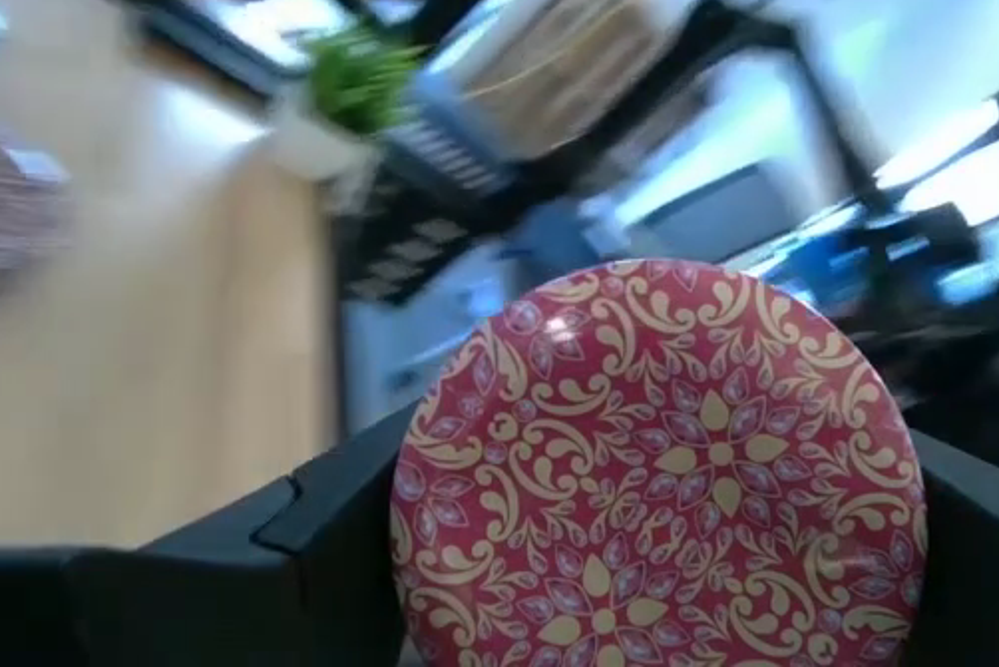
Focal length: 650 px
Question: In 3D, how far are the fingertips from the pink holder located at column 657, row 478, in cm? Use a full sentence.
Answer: The distance separating the pink holder located at column 657, row 478 from the fingertips is 3.4 centimetres.

